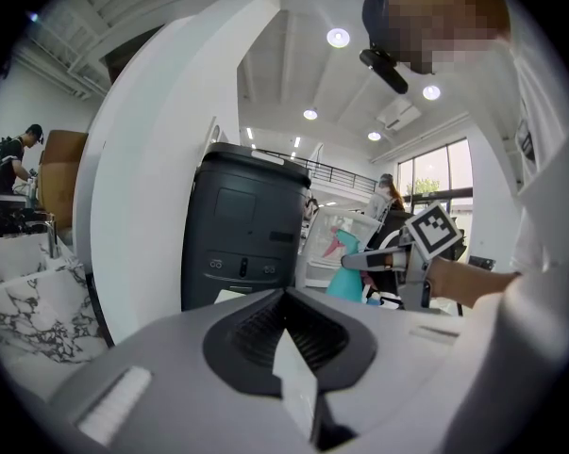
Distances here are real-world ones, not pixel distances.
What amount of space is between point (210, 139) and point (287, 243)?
172.1cm

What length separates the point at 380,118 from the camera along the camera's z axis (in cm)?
383.3

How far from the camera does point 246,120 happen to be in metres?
4.802

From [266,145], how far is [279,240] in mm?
6275

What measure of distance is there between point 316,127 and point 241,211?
629.0 cm

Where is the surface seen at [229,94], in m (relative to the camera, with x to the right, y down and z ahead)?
(-0.900, -2.188, 1.714)

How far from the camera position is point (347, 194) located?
6077 mm

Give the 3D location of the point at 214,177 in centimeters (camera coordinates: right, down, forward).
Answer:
(-27.7, -19.6, 50.9)

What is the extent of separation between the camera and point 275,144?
563.0 cm

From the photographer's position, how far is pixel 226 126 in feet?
6.324

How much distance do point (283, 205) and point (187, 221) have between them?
0.415 meters

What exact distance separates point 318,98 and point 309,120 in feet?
3.229

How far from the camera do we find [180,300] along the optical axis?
47.5 centimetres

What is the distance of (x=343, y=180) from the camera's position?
236.15 inches

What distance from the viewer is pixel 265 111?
4666 mm

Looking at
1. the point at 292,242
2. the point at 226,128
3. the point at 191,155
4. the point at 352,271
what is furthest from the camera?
the point at 226,128

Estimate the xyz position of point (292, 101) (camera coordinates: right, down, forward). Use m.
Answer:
(0.318, -4.970, 4.450)

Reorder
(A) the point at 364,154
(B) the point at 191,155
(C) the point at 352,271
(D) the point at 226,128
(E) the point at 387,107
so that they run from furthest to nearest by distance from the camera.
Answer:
(A) the point at 364,154 > (E) the point at 387,107 > (D) the point at 226,128 > (B) the point at 191,155 > (C) the point at 352,271

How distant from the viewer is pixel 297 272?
0.823 meters

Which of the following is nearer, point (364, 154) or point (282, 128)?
point (282, 128)

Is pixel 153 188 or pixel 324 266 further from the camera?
pixel 324 266

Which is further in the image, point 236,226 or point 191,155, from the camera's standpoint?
point 236,226

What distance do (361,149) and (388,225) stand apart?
256.31 inches
